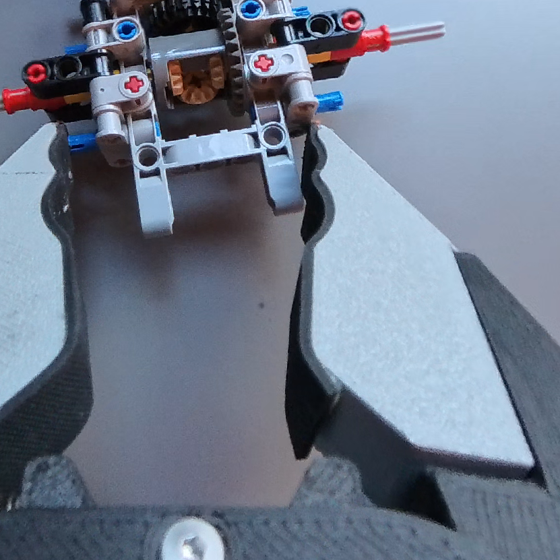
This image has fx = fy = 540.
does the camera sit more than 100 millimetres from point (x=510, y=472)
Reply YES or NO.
NO
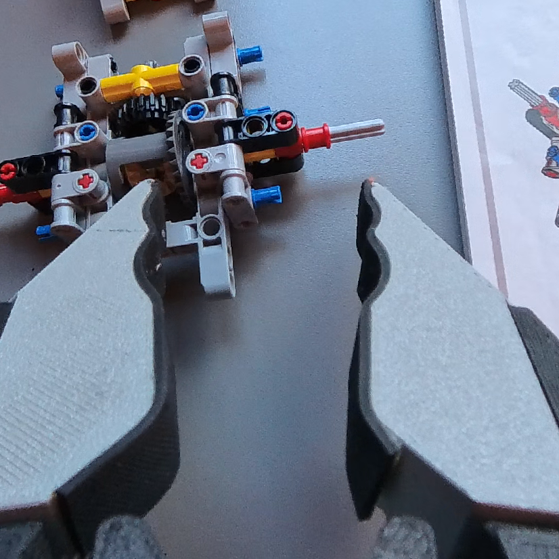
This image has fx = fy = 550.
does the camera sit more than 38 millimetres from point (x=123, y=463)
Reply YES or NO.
YES
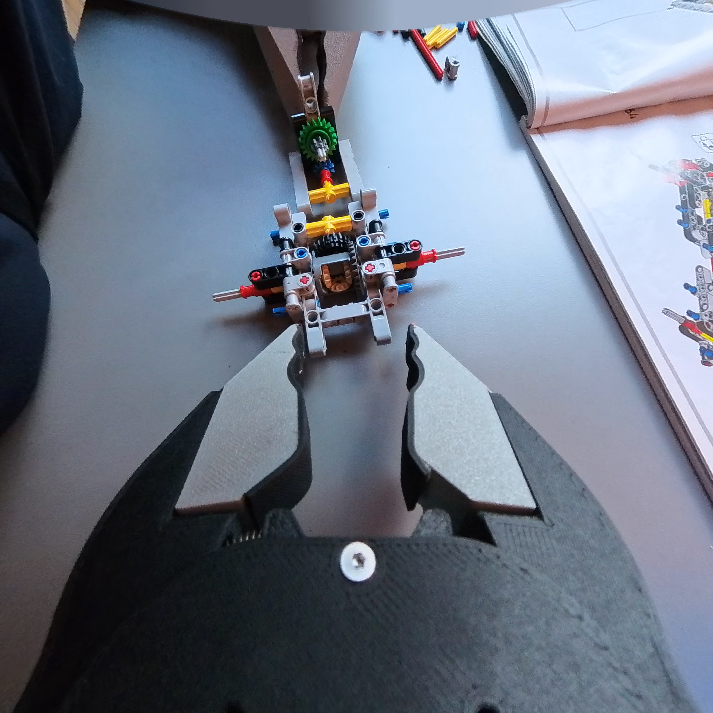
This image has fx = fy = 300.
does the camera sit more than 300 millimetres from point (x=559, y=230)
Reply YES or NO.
NO
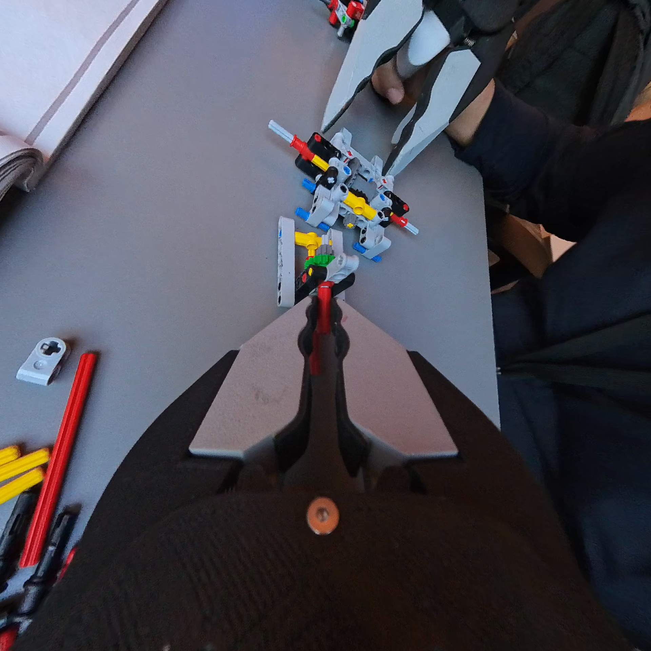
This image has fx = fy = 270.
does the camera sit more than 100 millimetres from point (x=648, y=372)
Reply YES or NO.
YES
